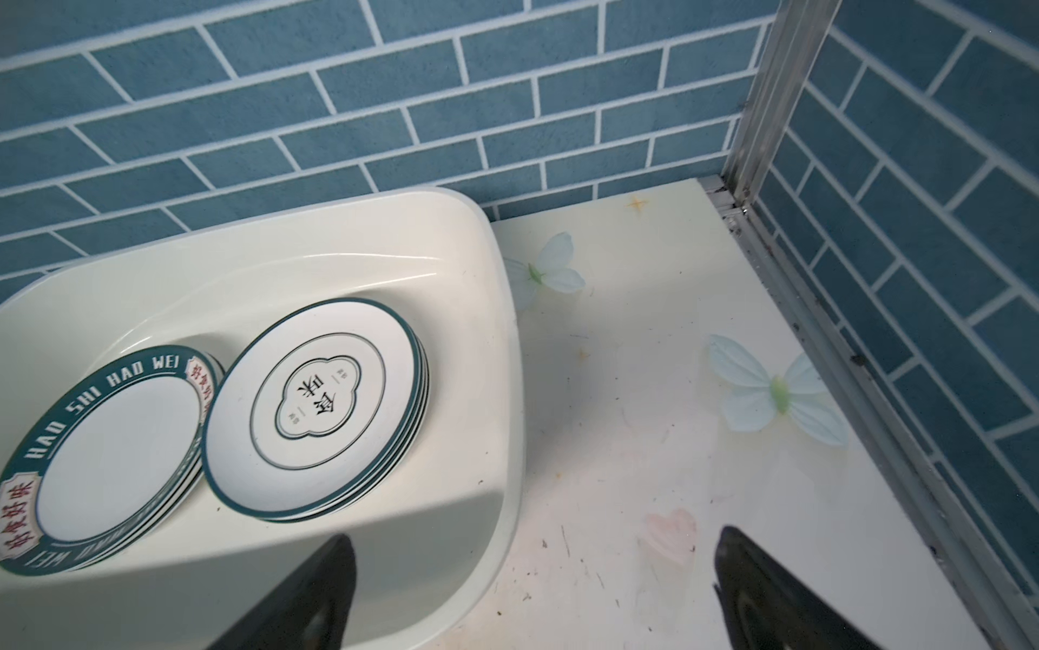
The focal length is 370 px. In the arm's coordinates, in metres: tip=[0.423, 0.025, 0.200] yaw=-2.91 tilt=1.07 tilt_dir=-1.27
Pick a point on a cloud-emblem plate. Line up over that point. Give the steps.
Cloud-emblem plate: pixel (317, 396)
Going straight down, the gripper lands at: (557, 581)
Gap right in the image ≈ -0.207 m
Gap up in the image ≈ 0.127 m
Image right, in the arm's axes = (cos(yaw), sin(yaw)) = (cos(-2.91), sin(-2.91)) = (-0.973, -0.230)
Image up, in the arm's axes = (-sin(yaw), cos(yaw)) = (0.230, -0.973)
Move = gap right × image right + gap up × image up = -0.207 × (-0.973, -0.230) + 0.127 × (0.230, -0.973) = (0.231, -0.076) m
New position = tip + move = (0.423, 0.025) + (0.231, -0.076) = (0.654, -0.051) m
Distance to move = √(0.231² + (-0.076)²) = 0.243 m
Lined up already (within 0.02 m)? 0.243 ≥ 0.02, so no
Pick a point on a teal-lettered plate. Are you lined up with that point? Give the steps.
Teal-lettered plate: pixel (118, 444)
Going straight down, the gripper lands at: (557, 581)
Gap right in the image ≈ -0.389 m
Gap up in the image ≈ 0.093 m
Image right, in the arm's axes = (cos(yaw), sin(yaw)) = (cos(-2.91), sin(-2.91)) = (-0.973, -0.230)
Image up, in the arm's axes = (-sin(yaw), cos(yaw)) = (0.230, -0.973)
Move = gap right × image right + gap up × image up = -0.389 × (-0.973, -0.230) + 0.093 × (0.230, -0.973) = (0.400, -0.001) m
New position = tip + move = (0.423, 0.025) + (0.400, -0.001) = (0.823, 0.024) m
Distance to move = √(0.400² + (-0.001)²) = 0.400 m
Lined up (within 0.02 m)? 0.400 ≥ 0.02, so no
